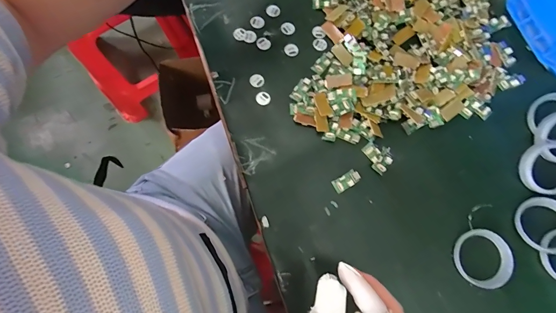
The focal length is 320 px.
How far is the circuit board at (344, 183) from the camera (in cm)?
37.1
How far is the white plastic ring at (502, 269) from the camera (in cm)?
34.7
